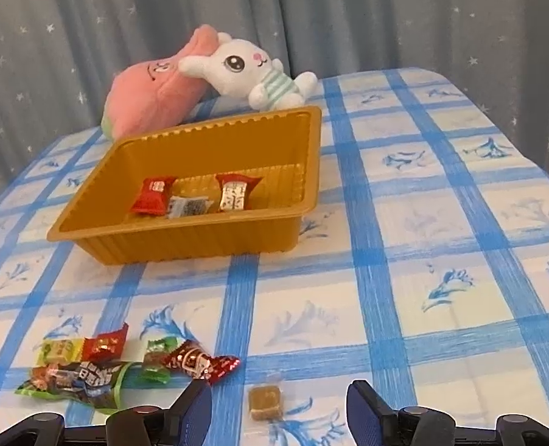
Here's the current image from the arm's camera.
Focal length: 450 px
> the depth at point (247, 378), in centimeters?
Estimated at 31.5 centimeters.
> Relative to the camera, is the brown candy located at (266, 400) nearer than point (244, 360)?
Yes
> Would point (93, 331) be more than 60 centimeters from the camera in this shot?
No
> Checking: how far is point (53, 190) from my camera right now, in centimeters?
Roughly 68.4 centimeters.
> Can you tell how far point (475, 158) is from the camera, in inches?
It's roughly 19.8 inches from the lens.
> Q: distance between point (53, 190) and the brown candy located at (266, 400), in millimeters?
It's about 564 millimeters.
